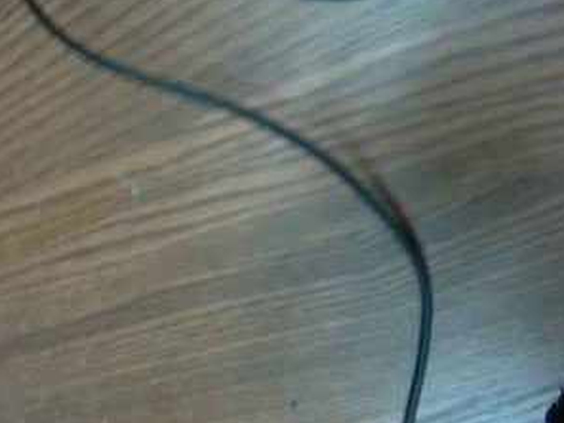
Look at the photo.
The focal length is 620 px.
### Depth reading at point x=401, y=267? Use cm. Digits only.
28

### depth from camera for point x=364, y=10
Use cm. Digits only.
26

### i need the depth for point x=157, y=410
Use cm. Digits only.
33

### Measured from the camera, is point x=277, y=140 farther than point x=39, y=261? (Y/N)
N

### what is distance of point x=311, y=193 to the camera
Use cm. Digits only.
28

